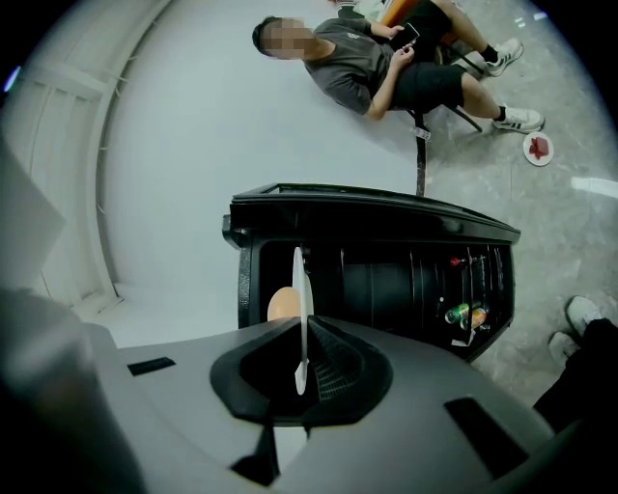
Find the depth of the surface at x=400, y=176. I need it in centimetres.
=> about 81.9 cm
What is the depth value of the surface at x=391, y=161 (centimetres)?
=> about 78.8 cm
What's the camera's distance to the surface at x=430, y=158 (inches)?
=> about 29.9 in
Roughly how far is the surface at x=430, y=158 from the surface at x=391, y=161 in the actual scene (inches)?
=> about 13.1 in
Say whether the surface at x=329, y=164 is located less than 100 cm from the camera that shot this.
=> yep
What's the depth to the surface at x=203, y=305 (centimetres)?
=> about 90.1 cm
